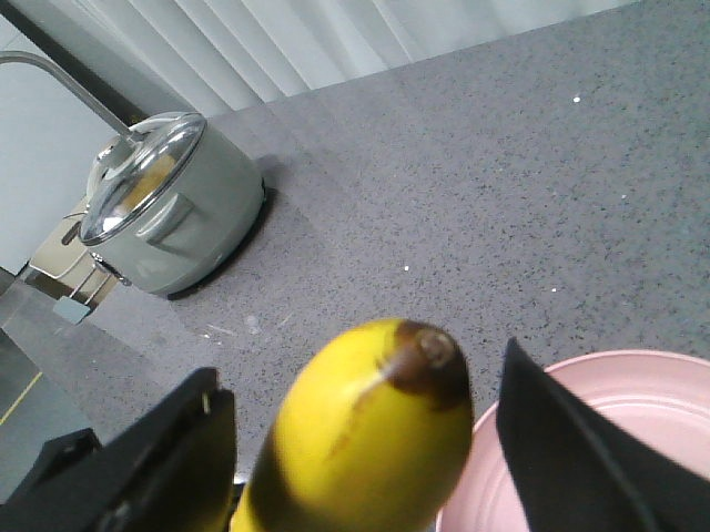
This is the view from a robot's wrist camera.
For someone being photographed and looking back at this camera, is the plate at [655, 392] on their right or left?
Left.

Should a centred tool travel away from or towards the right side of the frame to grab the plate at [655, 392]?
Towards.

